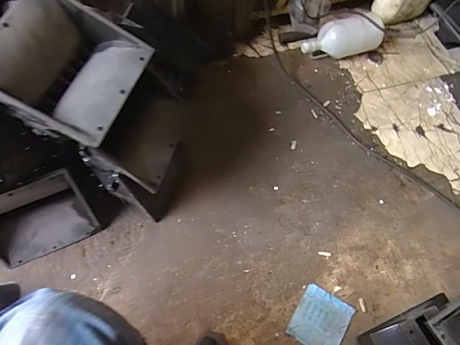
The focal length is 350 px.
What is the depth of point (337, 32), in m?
1.103
